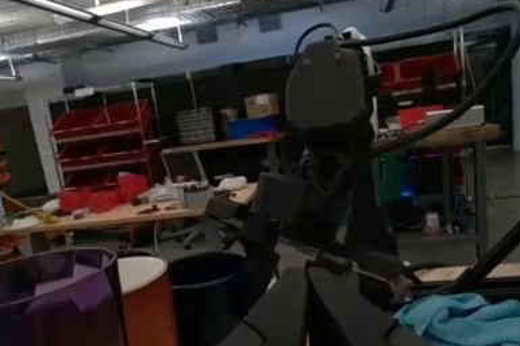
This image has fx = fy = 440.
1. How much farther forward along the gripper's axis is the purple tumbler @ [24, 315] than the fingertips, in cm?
6.7
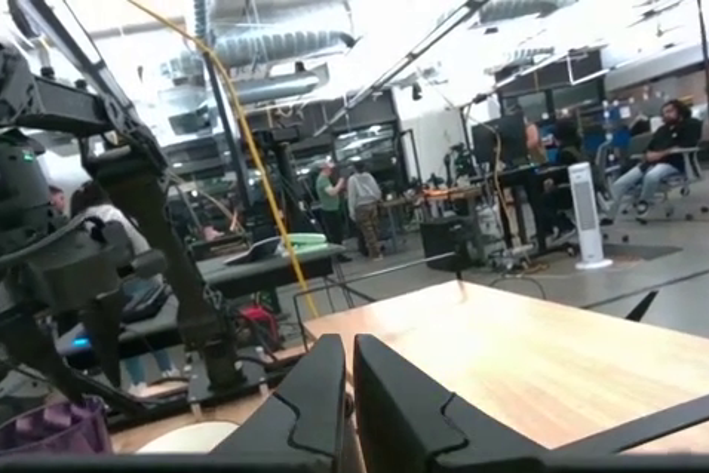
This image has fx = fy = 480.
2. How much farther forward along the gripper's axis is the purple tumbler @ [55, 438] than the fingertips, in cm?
18.5
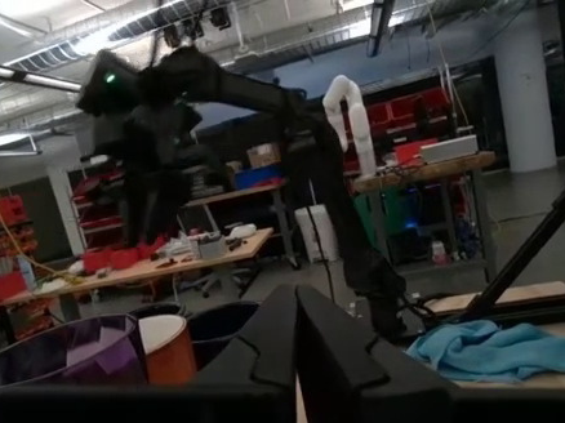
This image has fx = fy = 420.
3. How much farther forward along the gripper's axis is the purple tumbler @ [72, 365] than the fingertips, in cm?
8.0
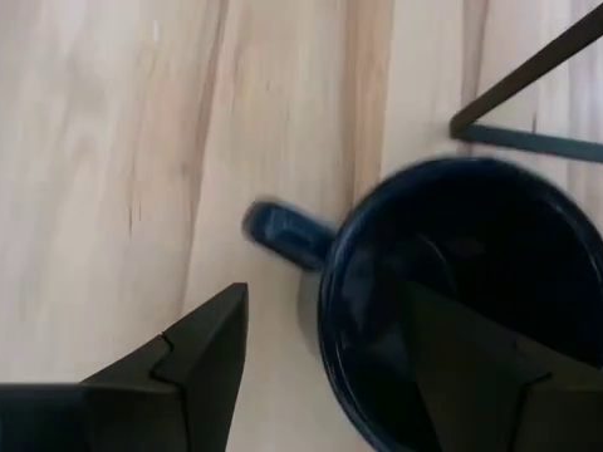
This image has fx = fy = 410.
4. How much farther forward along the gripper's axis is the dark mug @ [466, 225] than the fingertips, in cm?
6.8
